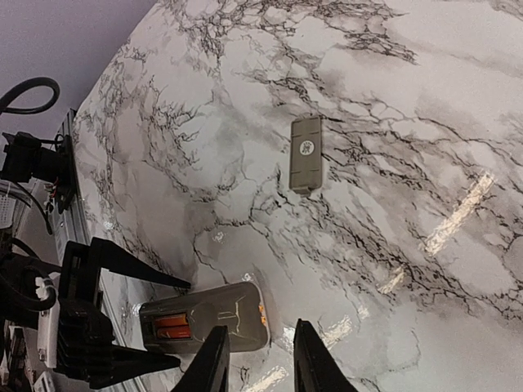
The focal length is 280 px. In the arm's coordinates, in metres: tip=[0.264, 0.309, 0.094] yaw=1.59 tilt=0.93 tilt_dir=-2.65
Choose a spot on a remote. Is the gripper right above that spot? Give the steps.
Remote: at (217, 315)
Spot straight below the gripper: (330, 311)
Gap right in the image ≈ -0.075 m
Gap up in the image ≈ -0.002 m
Image right, in the arm's axes = (cos(yaw), sin(yaw)) = (cos(1.59), sin(1.59)) = (-0.019, 1.000)
Image up, in the arm's axes = (-sin(yaw), cos(yaw)) = (-1.000, -0.019)
Move = gap right × image right + gap up × image up = -0.075 × (-0.019, 1.000) + (-0.002) × (-1.000, -0.019) = (0.003, -0.075) m
Goal = tip + move = (0.264, 0.309) + (0.003, -0.075) = (0.267, 0.234) m
Length of the move = √(0.003² + (-0.075)²) = 0.075 m
Lined up (within 0.02 m)? 0.075 ≥ 0.02, so no
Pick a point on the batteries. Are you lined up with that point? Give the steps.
Batteries: at (170, 327)
Spot straight below the gripper: (330, 311)
Gap right in the image ≈ -0.124 m
Gap up in the image ≈ -0.017 m
Image right, in the arm's axes = (cos(yaw), sin(yaw)) = (cos(1.59), sin(1.59)) = (-0.019, 1.000)
Image up, in the arm's axes = (-sin(yaw), cos(yaw)) = (-1.000, -0.019)
Move = gap right × image right + gap up × image up = -0.124 × (-0.019, 1.000) + (-0.017) × (-1.000, -0.019) = (0.019, -0.124) m
Goal = tip + move = (0.264, 0.309) + (0.019, -0.124) = (0.283, 0.185) m
Length of the move = √(0.019² + (-0.124)²) = 0.125 m
Lined up (within 0.02 m)? 0.125 ≥ 0.02, so no
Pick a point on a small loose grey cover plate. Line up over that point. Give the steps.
Small loose grey cover plate: at (306, 153)
Spot straight below the gripper: (330, 311)
Gap right in the image ≈ -0.008 m
Gap up in the image ≈ 0.109 m
Image right, in the arm's axes = (cos(yaw), sin(yaw)) = (cos(1.59), sin(1.59)) = (-0.019, 1.000)
Image up, in the arm's axes = (-sin(yaw), cos(yaw)) = (-1.000, -0.019)
Move = gap right × image right + gap up × image up = -0.008 × (-0.019, 1.000) + 0.109 × (-1.000, -0.019) = (-0.109, -0.010) m
Goal = tip + move = (0.264, 0.309) + (-0.109, -0.010) = (0.155, 0.299) m
Length of the move = √((-0.109)² + (-0.010)²) = 0.109 m
Lined up before moving (within 0.02 m)? 0.109 ≥ 0.02, so no
